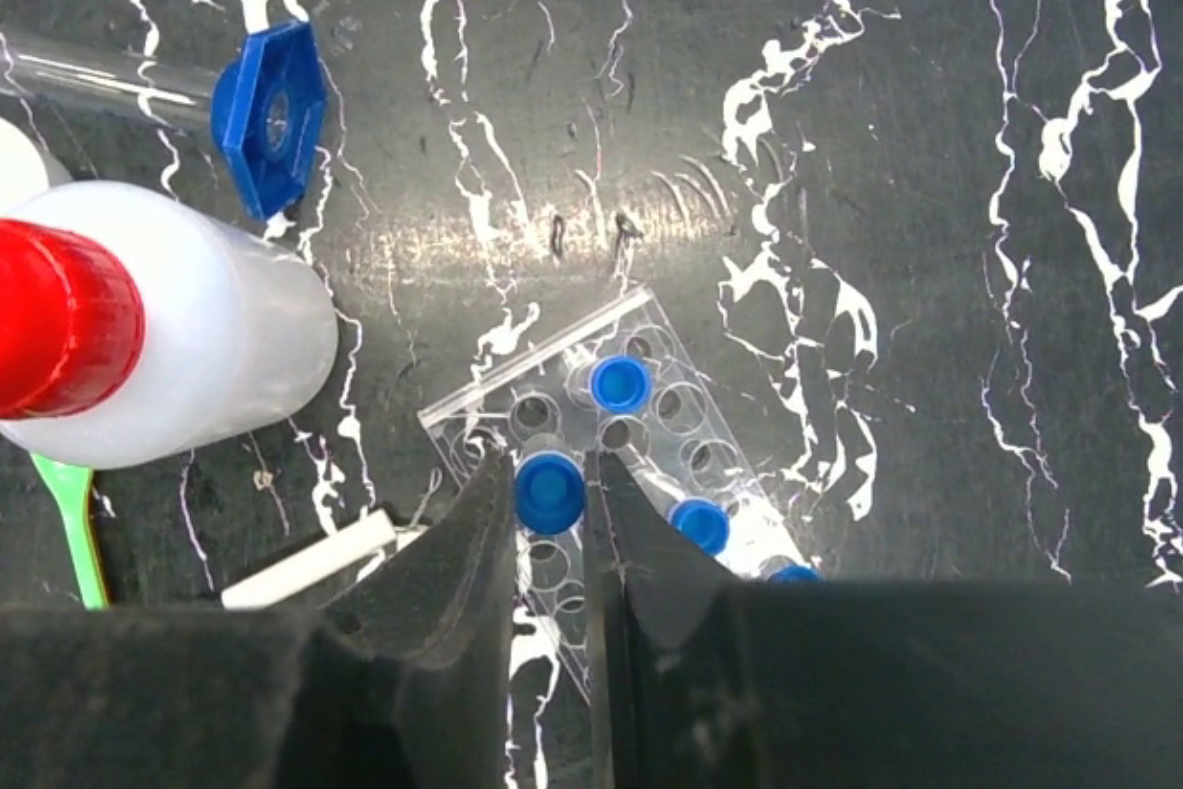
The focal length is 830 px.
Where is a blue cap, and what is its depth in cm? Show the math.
Location: (548, 498)
Endpoints: (550, 452), (550, 535)
Apparent size = 535 − 452 = 83 px
Real size ≈ 1.3 cm
Distance = focal length × real size ÷ apparent size = 830 × 1.3 ÷ 83 = 13.0 cm
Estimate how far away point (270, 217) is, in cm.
24.2
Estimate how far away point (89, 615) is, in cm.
3.4
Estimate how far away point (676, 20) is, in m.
0.269
